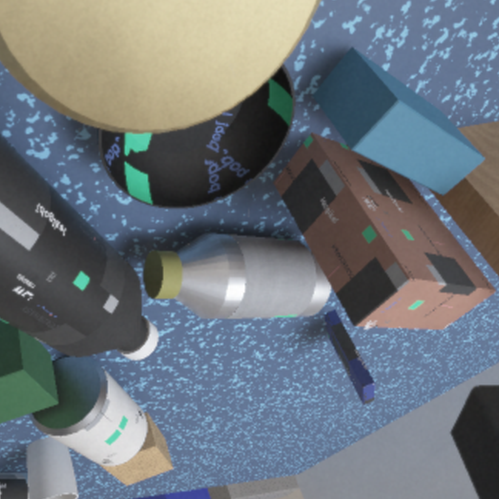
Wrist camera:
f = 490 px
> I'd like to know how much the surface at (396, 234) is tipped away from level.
90 degrees
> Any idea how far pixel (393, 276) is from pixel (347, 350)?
247 millimetres
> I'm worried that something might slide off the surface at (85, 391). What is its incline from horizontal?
90 degrees
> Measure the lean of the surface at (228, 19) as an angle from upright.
90 degrees
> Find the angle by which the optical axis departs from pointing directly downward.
55 degrees
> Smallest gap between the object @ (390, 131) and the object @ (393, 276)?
12 millimetres
